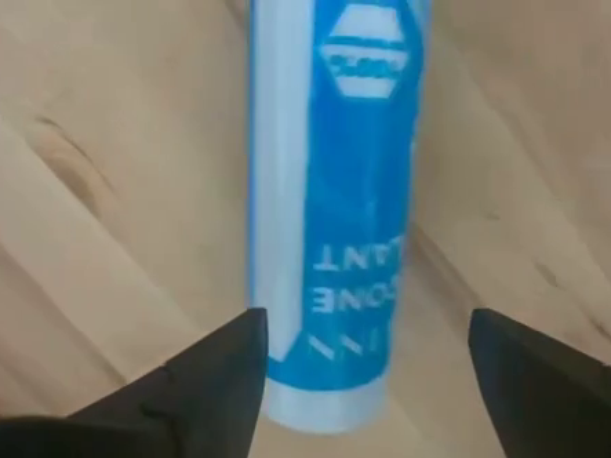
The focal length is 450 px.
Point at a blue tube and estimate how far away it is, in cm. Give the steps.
Pixel: (338, 207)
Edge pixels: (248, 216), (407, 217)
Span in the image = √((407 − 248)² + (217 − 216)²) = 159 px
Actual span ≈ 4.5 cm
Depth = focal length × actual span / span in the image = 450 × 4.5 / 159 = 12.7 cm
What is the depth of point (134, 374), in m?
0.202
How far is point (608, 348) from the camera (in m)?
0.172
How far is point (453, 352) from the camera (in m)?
0.180
